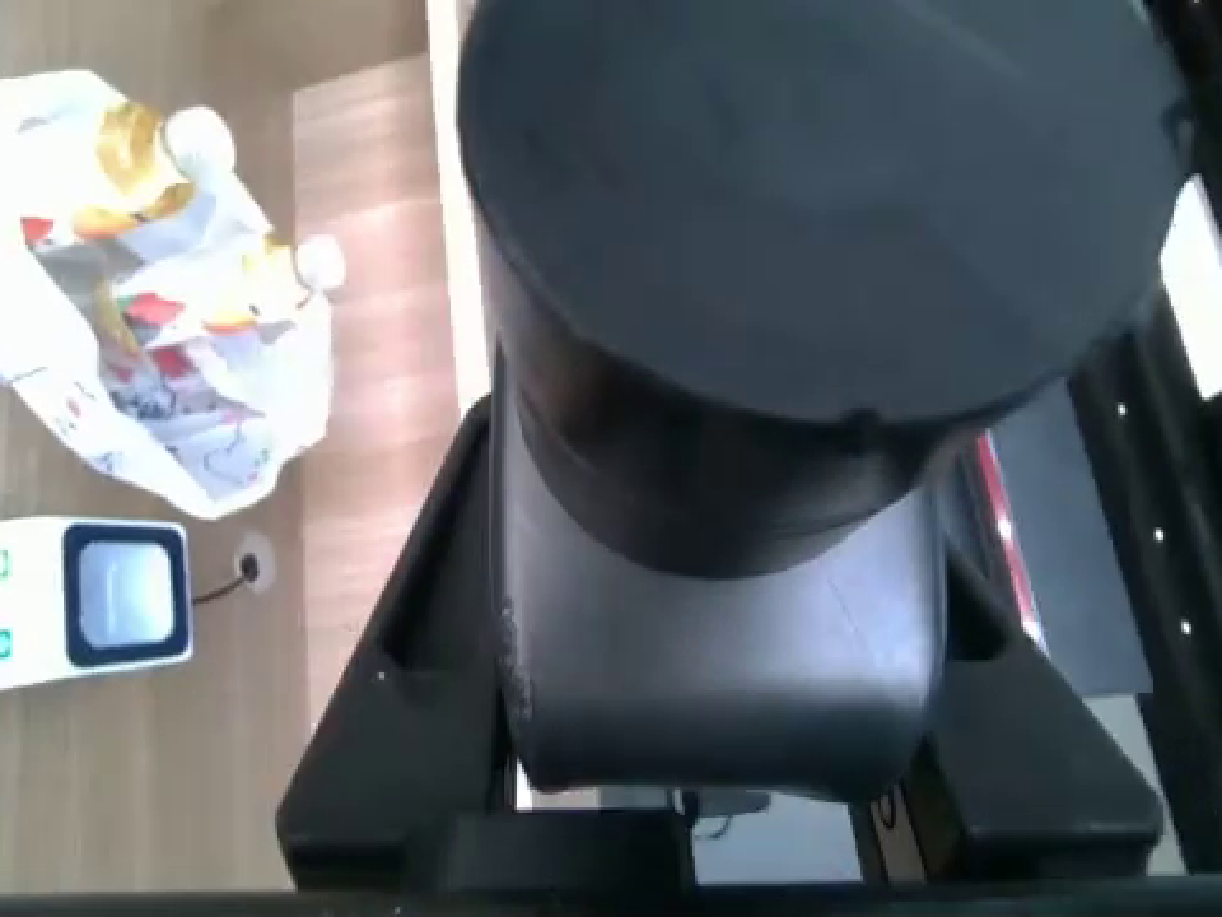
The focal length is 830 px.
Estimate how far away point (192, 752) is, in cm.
60.7
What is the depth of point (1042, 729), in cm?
7.7
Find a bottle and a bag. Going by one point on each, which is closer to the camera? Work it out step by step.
Bottle: at (110, 166), depth ≈ 47.6 cm
Bag: at (202, 408), depth ≈ 57.0 cm
Comparison: 47.6 < 57.0
Answer: bottle
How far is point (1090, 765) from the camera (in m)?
0.073
